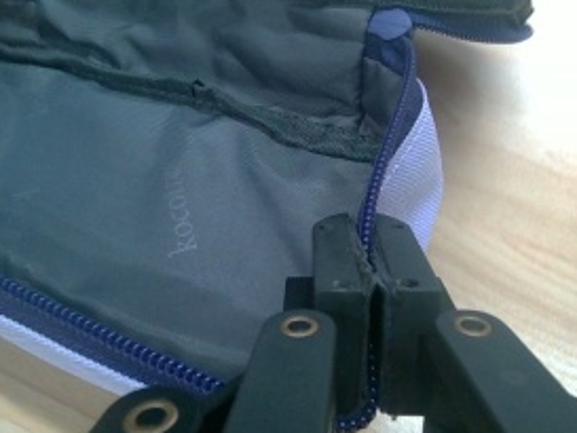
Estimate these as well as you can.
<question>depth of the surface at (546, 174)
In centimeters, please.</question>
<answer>The surface at (546, 174) lies at roughly 17.5 centimeters from the camera.</answer>
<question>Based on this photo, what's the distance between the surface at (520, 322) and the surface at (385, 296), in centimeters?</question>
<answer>From the surface at (520, 322) to the surface at (385, 296) it is 9.1 centimeters.</answer>
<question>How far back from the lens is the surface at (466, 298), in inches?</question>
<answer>In this image, the depth of the surface at (466, 298) is roughly 5.9 inches.</answer>
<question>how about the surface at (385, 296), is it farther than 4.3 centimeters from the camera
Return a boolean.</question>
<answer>true</answer>
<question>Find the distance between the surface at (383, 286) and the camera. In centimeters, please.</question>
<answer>In camera coordinates, the surface at (383, 286) has a depth of 8.0 centimeters.</answer>
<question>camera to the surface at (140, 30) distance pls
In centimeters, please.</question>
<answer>The surface at (140, 30) sits 20.3 centimeters from the camera.</answer>
